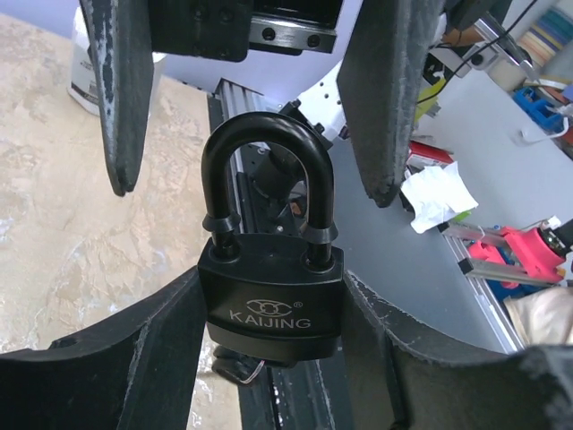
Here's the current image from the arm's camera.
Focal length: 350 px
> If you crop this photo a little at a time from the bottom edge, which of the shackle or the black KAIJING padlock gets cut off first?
the black KAIJING padlock
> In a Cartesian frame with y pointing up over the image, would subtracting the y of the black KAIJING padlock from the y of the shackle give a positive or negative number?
positive
